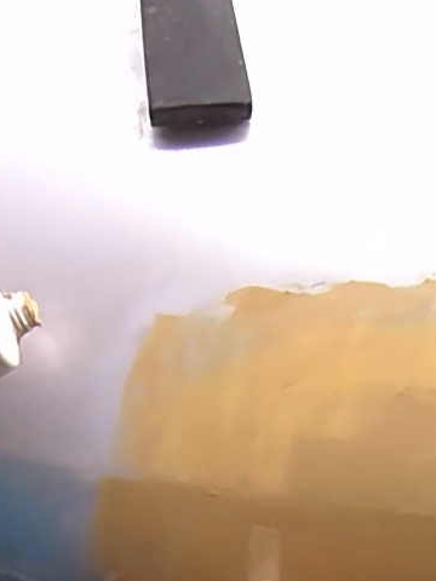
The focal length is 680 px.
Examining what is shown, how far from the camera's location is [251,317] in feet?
1.295

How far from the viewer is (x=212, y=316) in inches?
15.67

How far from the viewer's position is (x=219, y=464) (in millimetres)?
375

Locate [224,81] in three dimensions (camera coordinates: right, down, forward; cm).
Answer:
(0.4, -14.0, 44.6)

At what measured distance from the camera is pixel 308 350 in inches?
15.27

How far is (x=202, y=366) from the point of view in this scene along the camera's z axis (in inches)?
15.16

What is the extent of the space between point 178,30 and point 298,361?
253 mm

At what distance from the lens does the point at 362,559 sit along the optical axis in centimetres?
37.1

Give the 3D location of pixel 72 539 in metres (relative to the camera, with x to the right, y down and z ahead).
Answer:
(-0.079, 0.135, 0.380)

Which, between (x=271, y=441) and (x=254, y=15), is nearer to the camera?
(x=271, y=441)

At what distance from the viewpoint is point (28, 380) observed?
40.8 cm

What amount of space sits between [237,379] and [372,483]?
9.1 centimetres

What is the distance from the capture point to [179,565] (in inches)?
14.74

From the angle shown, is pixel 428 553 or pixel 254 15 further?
pixel 254 15

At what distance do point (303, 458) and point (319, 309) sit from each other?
8.4 cm

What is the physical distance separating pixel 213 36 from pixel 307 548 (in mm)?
336

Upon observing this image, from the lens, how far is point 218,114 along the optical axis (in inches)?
17.74

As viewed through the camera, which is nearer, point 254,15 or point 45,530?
point 45,530

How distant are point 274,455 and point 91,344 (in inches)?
4.95

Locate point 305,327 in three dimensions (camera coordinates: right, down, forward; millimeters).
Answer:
(51, 21, 392)

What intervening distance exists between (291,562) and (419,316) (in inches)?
6.04
